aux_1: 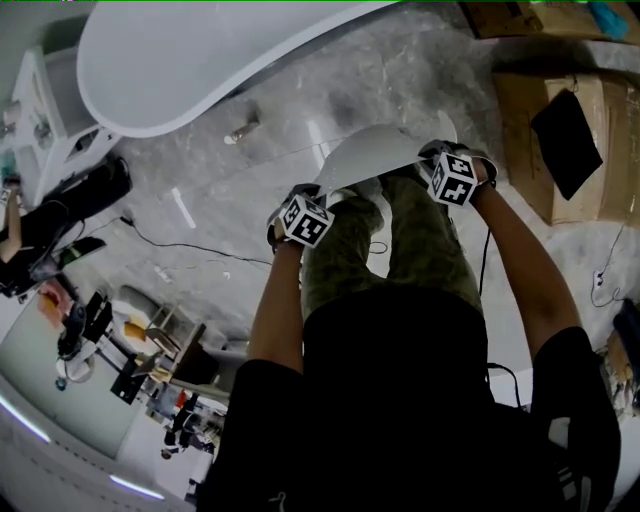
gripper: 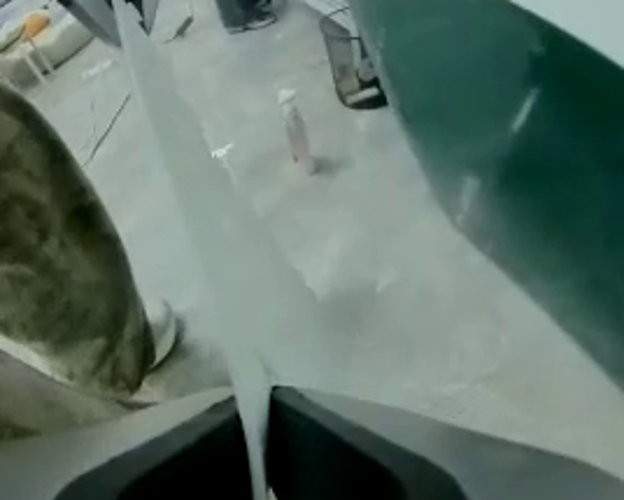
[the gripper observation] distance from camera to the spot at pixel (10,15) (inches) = 98.7
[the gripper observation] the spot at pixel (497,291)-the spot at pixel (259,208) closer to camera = spot at pixel (497,291)
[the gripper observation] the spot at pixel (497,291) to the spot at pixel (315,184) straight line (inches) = 21.0
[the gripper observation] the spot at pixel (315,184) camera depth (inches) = 38.1
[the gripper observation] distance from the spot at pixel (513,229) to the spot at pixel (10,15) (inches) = 188.5
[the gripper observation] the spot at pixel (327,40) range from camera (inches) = 38.8
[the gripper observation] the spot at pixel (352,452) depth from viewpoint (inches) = 3.2
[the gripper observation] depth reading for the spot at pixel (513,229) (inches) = 24.0
